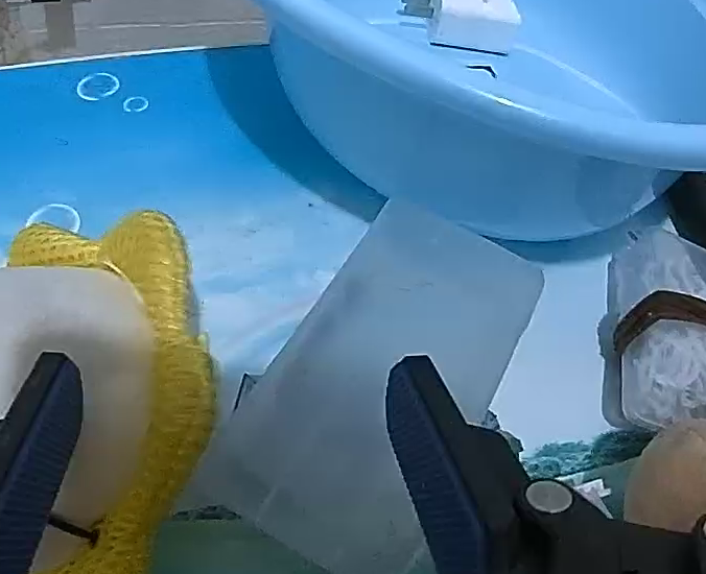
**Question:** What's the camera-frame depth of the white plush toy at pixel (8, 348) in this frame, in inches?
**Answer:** 4.7in

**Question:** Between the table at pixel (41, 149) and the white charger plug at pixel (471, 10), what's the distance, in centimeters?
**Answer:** 21.6cm

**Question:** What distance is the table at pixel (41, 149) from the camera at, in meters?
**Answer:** 0.237m

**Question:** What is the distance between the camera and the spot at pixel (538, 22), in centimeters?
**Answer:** 32.6cm

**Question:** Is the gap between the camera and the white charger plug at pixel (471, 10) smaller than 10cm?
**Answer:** No

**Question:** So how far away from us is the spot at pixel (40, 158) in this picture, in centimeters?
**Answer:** 23.4cm

